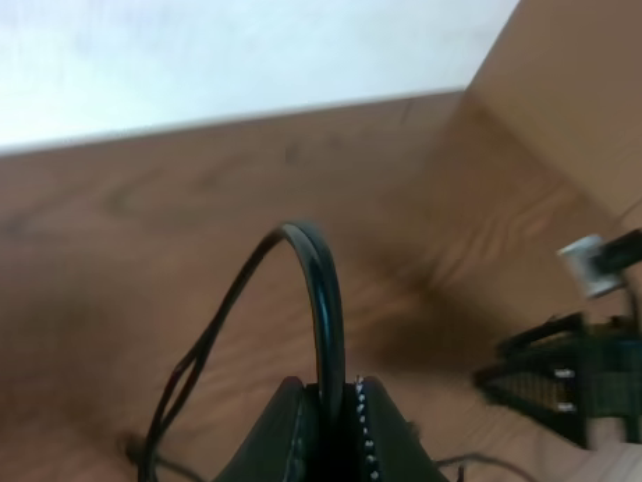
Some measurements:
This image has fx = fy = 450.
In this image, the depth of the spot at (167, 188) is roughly 50.9 centimeters.
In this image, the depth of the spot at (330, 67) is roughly 67.4 centimeters.
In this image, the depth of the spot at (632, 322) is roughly 30.7 centimeters.
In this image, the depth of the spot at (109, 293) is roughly 40.5 centimeters.
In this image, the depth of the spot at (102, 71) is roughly 46.7 centimeters.
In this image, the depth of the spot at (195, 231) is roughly 48.2 centimeters.
